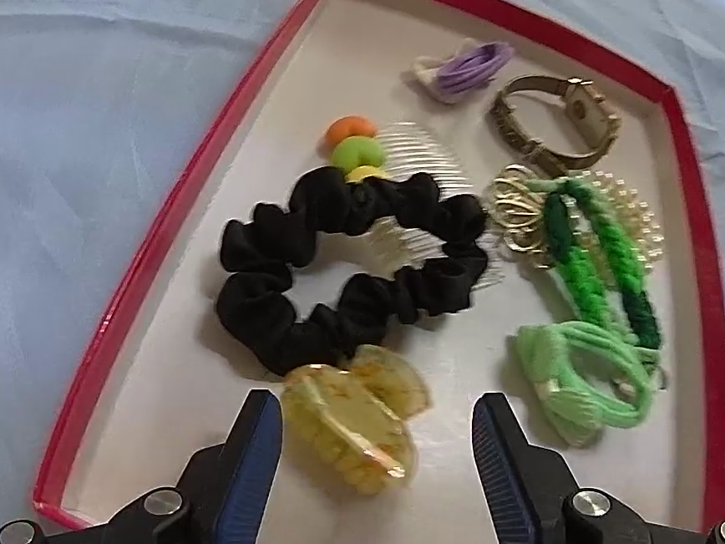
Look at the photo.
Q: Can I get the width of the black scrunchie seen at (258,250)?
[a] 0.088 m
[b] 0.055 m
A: b
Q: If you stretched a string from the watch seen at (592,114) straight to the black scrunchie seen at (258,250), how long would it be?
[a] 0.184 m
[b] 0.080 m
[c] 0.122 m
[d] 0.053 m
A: a
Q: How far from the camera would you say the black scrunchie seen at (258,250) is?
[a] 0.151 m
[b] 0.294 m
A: a
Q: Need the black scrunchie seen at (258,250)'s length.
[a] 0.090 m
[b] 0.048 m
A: a
